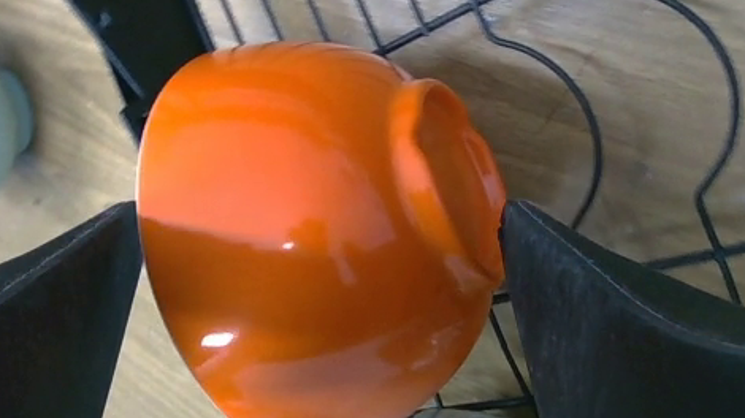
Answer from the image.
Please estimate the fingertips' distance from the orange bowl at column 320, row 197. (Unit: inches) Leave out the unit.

0.7

